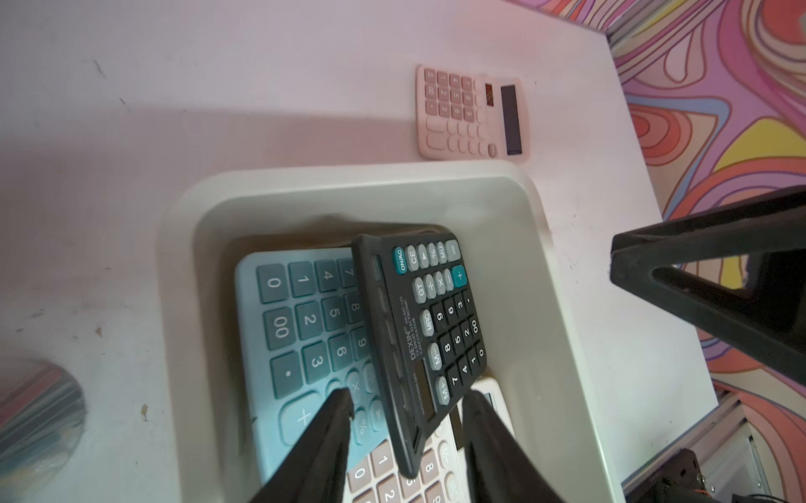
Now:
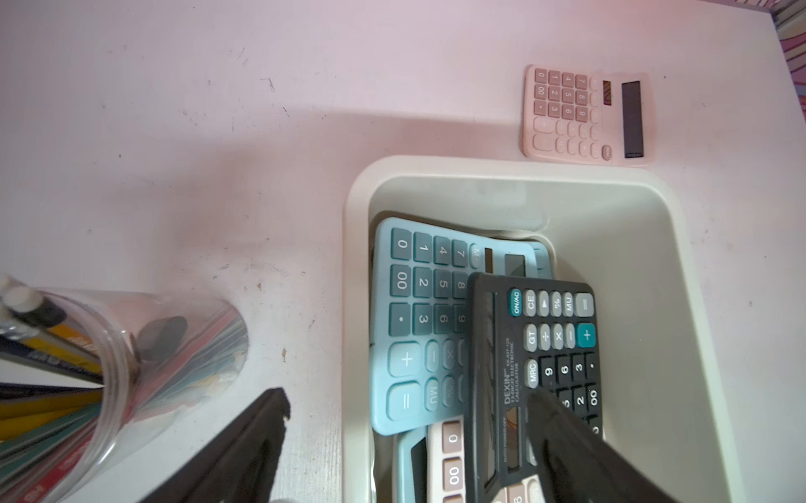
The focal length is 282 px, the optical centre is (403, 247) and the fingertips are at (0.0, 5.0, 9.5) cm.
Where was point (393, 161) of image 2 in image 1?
[227, 179]
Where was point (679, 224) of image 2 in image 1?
[536, 209]
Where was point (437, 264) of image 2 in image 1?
[323, 292]
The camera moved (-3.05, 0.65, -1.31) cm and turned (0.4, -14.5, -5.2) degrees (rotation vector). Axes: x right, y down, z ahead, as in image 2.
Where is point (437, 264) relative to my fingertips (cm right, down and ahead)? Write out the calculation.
Match in image 1: (323, 292)
Lens distortion: small
With the camera's turn undone = (323, 292) rotated by (-0.4, 14.5, 5.2) degrees = (393, 288)
Shift in x = 393 - 437 = -44 px
Pixels from centre = 393 - 403 = -10 px
Depth = (focal length · move right - pixels from centre · move ahead) / shift = (282 · (-3.05) - (-10) · (-1.31)) / (-44) = (-860.1 - 13.1) / (-44) = -873.2 / (-44) = 19.8 cm
Right of the camera = (x - centre x) · depth / focal length = (437 - 403) · 19.8 / 282 = 2.4 cm
Down from the camera = (y - centre y) · depth / focal length = (264 - 247) · 19.8 / 282 = 1.2 cm
From the fingertips = (right, down, depth) - fingertips = (2.4, 1.2, 19.8) - (0.0, 5.0, 9.5) = (2.4, -3.8, 10.3) cm
If I closed now, would that point be between the fingertips? no
